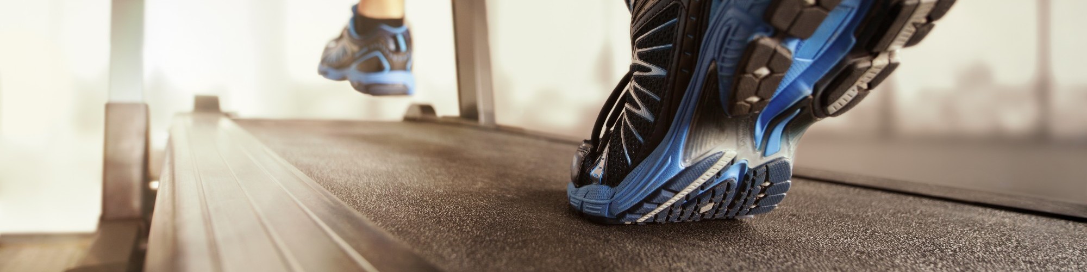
Depth estimate for point (737, 176), please. In cm, please. Round it. Use a full sentence.
The range from the camera to point (737, 176) is 57 cm.
How far off is the shoe sole located at (374, 80) from whoever took this picture? In cm, please. Round it. Use a full sentence.
The shoe sole located at (374, 80) is at a depth of 149 cm.
How much deeper does point (937, 113) sit in the image than point (708, 145)? In cm, please. Round it. Use a full sentence.
Relative to point (708, 145), point (937, 113) is further back by 52 cm.
Work out how far point (937, 113) is from the shoe sole located at (374, 80). In cm, please. Round it. Use a full sentence.
From point (937, 113) to the shoe sole located at (374, 80) it is 113 cm.
Estimate the camera's range to point (747, 82). In cm, please. Round it. Use a full sentence.
The depth of point (747, 82) is 50 cm.
